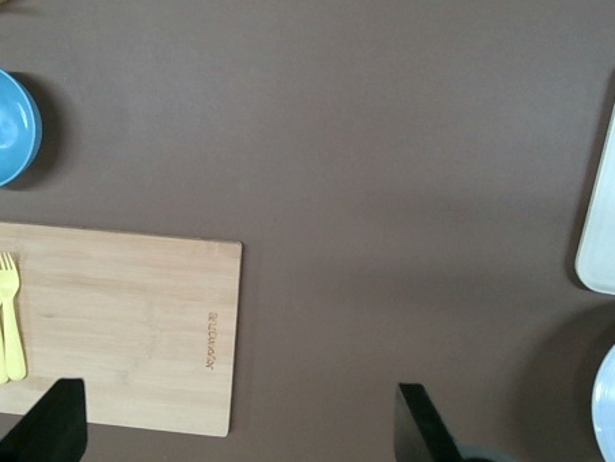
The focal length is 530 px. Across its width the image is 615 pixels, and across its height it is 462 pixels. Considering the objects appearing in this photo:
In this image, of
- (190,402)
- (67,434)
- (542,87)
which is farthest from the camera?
(190,402)

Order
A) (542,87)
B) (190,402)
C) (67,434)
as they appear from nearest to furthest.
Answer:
(67,434)
(542,87)
(190,402)

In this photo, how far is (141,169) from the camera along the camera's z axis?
0.591 meters

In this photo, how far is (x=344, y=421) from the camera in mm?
648

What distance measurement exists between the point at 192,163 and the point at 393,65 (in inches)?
9.80

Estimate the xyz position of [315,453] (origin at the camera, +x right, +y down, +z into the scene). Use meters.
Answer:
(0.009, 0.272, 0.653)

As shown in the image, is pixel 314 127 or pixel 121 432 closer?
pixel 314 127

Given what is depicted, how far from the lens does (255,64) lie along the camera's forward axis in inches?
22.64

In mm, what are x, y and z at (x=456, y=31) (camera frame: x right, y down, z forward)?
(162, -217, 575)

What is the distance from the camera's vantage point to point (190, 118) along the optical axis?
22.96 inches

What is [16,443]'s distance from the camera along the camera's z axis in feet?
0.372

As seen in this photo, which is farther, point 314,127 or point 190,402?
point 190,402

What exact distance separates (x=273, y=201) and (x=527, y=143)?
0.291 meters

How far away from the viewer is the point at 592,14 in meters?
0.575

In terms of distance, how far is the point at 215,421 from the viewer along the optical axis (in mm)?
633

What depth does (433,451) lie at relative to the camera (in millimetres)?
119

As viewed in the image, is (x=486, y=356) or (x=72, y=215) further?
(x=486, y=356)

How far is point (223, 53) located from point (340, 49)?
0.129 metres

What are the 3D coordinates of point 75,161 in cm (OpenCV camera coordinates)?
(-26.8, -8.1, 58.8)

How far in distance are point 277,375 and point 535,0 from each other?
0.511 meters

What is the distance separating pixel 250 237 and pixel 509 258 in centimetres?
29.9

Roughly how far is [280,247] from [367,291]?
0.113m

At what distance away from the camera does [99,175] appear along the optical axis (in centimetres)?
59.1
